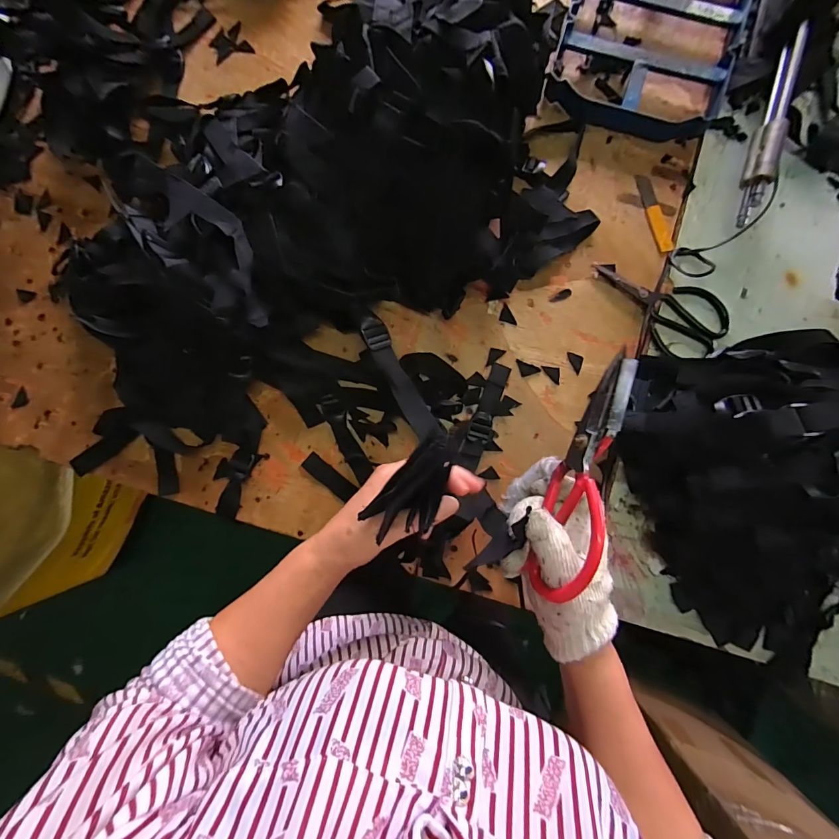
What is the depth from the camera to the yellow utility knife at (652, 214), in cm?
52.1
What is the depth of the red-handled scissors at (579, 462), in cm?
31.1
